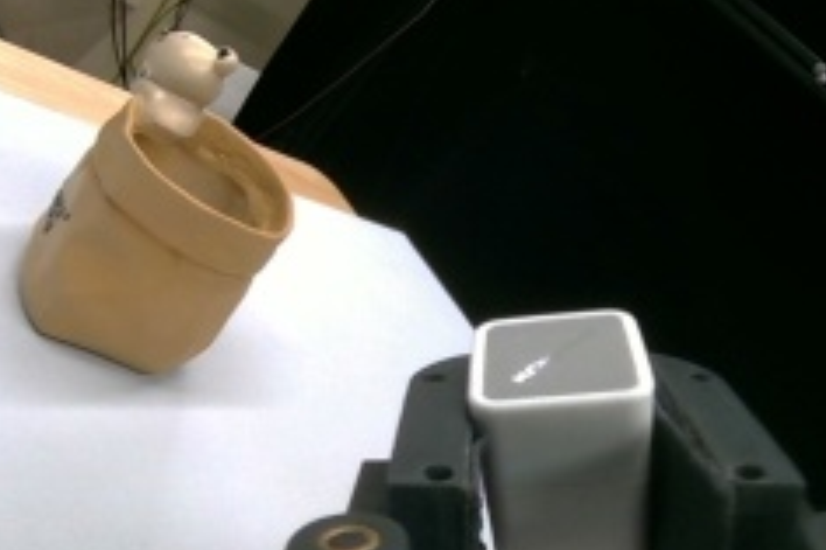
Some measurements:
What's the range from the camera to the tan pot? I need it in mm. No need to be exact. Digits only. 238
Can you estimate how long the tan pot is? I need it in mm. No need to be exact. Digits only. 100
